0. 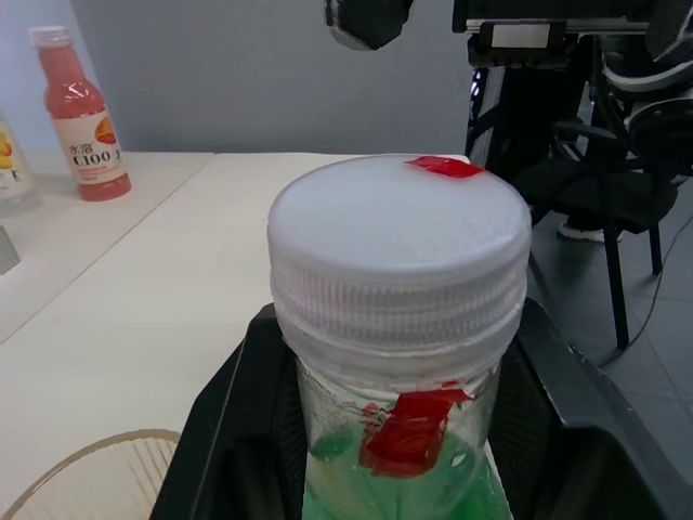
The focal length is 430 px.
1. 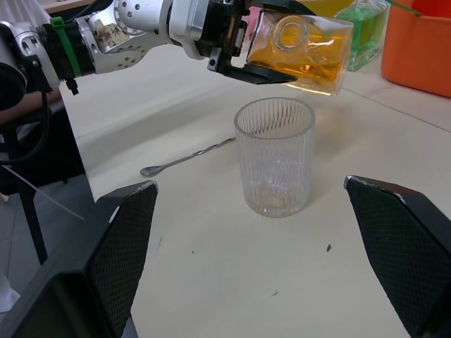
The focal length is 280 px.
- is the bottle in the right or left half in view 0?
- left
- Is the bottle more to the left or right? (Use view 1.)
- right
